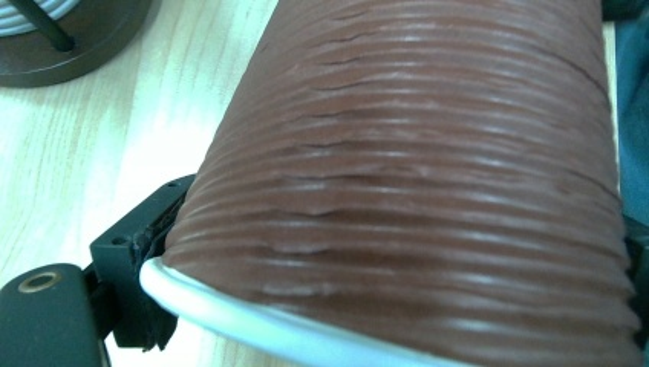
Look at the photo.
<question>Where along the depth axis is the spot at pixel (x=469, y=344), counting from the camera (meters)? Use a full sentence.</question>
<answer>Looking through the camera, the spot at pixel (x=469, y=344) is about 0.042 meters away.</answer>
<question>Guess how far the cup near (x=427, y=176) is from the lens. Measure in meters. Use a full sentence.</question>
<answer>Along the camera's viewing axis, the cup near (x=427, y=176) is 0.047 meters out.</answer>
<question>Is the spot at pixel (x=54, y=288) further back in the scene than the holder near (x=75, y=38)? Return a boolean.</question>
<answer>False</answer>
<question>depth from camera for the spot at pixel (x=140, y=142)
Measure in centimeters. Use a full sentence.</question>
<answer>The spot at pixel (x=140, y=142) sits 14.4 centimeters from the camera.</answer>
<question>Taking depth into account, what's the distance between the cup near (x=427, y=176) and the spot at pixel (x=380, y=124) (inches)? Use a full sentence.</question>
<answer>The Euclidean distance from the cup near (x=427, y=176) to the spot at pixel (x=380, y=124) measures 0.4 inches.</answer>
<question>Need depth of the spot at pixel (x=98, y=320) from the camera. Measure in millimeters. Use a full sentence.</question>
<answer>From the viewpoint of this photo, the spot at pixel (x=98, y=320) is 63 millimeters away.</answer>
